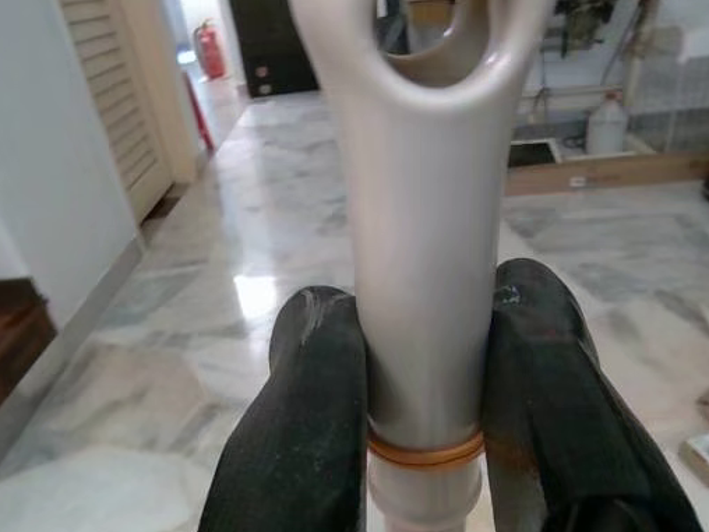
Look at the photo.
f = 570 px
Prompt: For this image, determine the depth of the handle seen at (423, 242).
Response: Depth: 72 millimetres.

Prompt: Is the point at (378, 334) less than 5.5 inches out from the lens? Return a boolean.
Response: true

